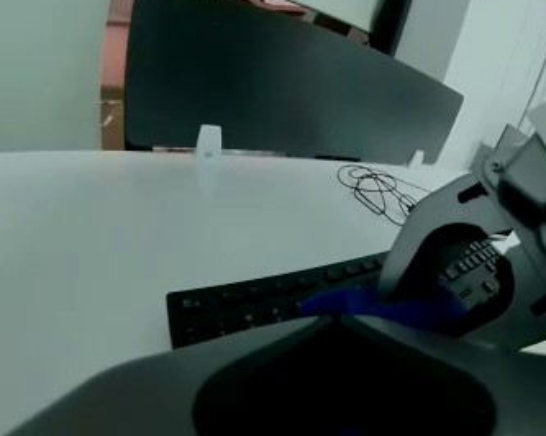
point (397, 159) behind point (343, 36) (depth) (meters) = 0.233
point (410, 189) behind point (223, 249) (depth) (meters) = 0.242
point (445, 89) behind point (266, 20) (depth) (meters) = 0.174
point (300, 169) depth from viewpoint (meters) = 0.477
